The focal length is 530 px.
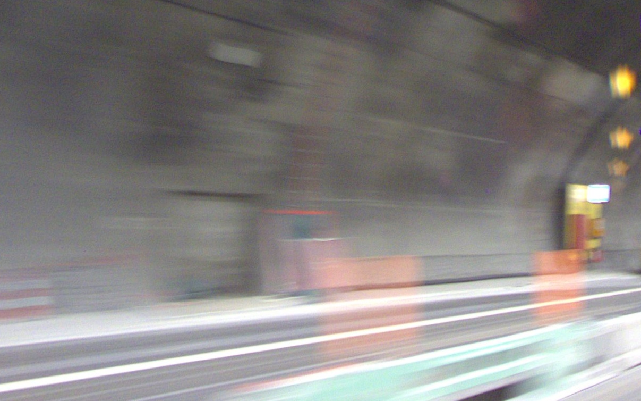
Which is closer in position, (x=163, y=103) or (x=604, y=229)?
(x=163, y=103)

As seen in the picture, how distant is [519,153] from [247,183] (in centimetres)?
917

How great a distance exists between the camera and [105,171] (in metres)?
9.55

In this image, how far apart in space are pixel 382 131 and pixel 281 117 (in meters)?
2.76

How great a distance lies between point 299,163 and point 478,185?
6.38 metres

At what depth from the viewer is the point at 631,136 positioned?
62.4ft

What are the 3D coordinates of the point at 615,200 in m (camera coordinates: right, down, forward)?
(12.08, -0.02, 20.67)

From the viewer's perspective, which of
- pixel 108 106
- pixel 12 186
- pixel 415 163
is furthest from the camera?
pixel 415 163

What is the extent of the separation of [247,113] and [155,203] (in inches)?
96.3

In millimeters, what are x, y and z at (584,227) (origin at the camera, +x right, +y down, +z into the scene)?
(9145, 873, 17485)

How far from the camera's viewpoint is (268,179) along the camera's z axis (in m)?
11.4

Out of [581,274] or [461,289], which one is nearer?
[461,289]

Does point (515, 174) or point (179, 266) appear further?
point (515, 174)

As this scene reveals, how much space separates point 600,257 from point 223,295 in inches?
565

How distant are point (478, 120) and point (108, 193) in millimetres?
9536

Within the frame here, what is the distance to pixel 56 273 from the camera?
9.04m

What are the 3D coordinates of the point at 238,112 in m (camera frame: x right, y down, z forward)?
(-1.59, -1.65, 10.65)

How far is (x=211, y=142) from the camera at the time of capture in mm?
10542

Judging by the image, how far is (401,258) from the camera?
1350 cm

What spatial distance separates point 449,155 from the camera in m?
14.4

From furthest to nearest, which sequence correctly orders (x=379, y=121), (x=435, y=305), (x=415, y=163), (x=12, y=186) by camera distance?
(x=415, y=163) → (x=379, y=121) → (x=435, y=305) → (x=12, y=186)

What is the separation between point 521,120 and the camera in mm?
15211

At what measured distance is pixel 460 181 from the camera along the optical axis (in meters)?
14.9
